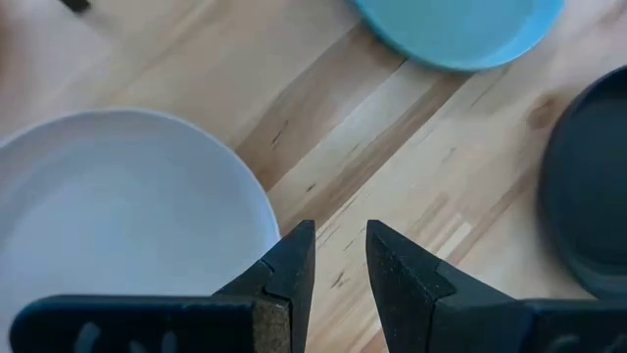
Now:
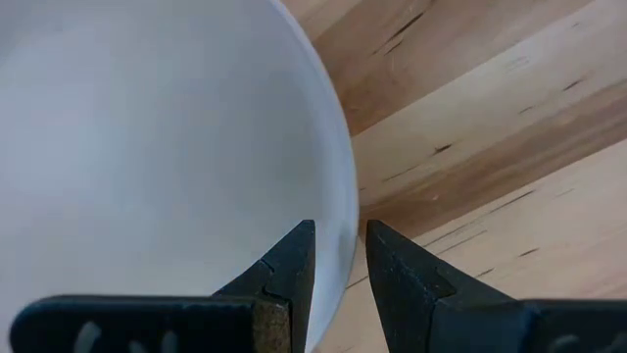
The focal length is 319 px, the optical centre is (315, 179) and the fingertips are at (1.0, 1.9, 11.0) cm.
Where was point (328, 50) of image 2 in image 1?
[243, 153]
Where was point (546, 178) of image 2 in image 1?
[364, 185]
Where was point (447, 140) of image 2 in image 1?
[312, 182]
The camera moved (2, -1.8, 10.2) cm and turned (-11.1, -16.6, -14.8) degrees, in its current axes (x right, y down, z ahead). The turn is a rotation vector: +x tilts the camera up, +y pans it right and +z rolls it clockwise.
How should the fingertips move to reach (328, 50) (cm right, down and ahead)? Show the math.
In image 1: (243, 153)
Lens distortion: small, but there's too little parallax to triangulate reliably
Depth by eye ≈ 10.6 cm
Right of the camera = (x - centre x) · depth / focal length = (328 - 315) · 10.6 / 319 = 0.4 cm
Down from the camera = (y - centre y) · depth / focal length = (50 - 179) · 10.6 / 319 = -4.3 cm
From the fingertips = (right, down, depth) - fingertips = (0.4, -4.3, 10.6) - (1.0, 1.9, 11.0) = (-0.6, -6.2, -0.4) cm
Would closing now pinch that exact spot? no
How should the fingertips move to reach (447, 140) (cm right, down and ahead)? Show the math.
In image 1: (312, 182)
Lens distortion: small
With the camera's turn undone = (312, 182) rotated by (11.1, 16.6, 14.8) degrees = (414, 130)
Parallax in x = 414 - 447 = -33 px
Pixels from centre = 414 - 315 = 99 px
Depth = (focal length · move right - pixels from centre · move ahead) / parallax = (319 · 2 - 99 · 10.2) / (-33) = (638 - 1009.8) / (-33) = -371.8 / (-33) = 11.3 cm
Right of the camera = (x - centre x) · depth / focal length = (447 - 315) · 11.3 / 319 = 4.7 cm
Down from the camera = (y - centre y) · depth / focal length = (140 - 179) · 11.3 / 319 = -1.4 cm
From the fingertips = (right, down, depth) - fingertips = (4.7, -1.4, 11.3) - (1.0, 1.9, 11.0) = (3.7, -3.3, 0.3) cm
Would closing now pinch that exact spot? no
